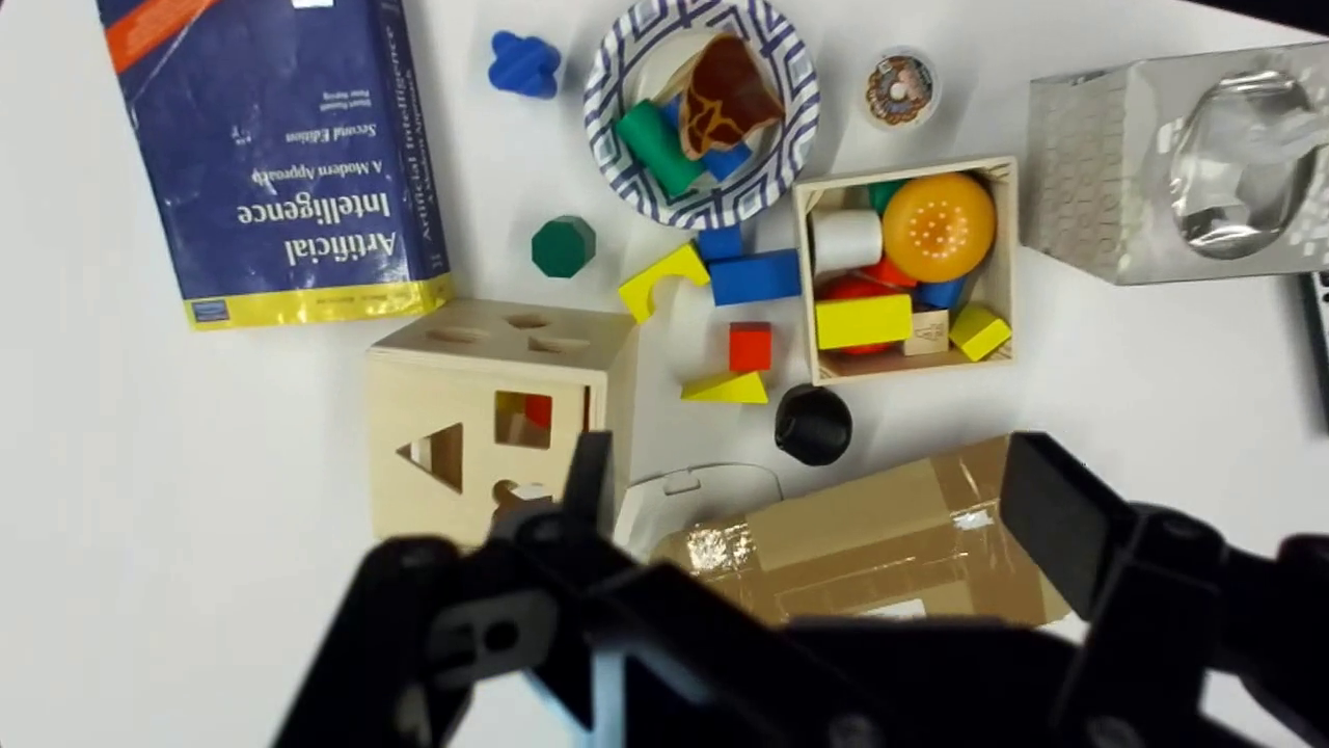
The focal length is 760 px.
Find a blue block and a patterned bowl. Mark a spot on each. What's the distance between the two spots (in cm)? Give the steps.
Blue block: pixel (759, 276), depth ≈ 51.3 cm
Patterned bowl: pixel (661, 32), depth ≈ 49.2 cm
Offset across the image ≈ 16.8 cm
Depth offset = 51.3 − 49.2 = 2.1 cm
Total distance = √(offset across the image² + depth offset²) = √(16.8² + 2.1²) = 16.9 cm
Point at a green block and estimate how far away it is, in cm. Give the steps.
Location: (565, 237)
Edge pixels: (540, 267), (588, 224)
Size in the image = √((588 − 540)² + (267 − 224)²) = 64 px
True size ≈ 4.4 cm
Distance from the camera = focal length × true size ÷ size in the image = 760 × 4.4 ÷ 64 = 52.3 cm
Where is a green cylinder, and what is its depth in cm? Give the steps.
Location: (648, 133)
Edge pixels: (629, 111), (690, 185)
Size in the image = √((690 − 629)² + (185 − 111)²) = 96 px
True size ≈ 6.0 cm
Distance from the camera = focal length × true size ÷ size in the image = 760 × 6.0 ÷ 96 = 47.5 cm
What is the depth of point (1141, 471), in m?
0.56
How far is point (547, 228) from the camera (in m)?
0.51
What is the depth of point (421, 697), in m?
0.09
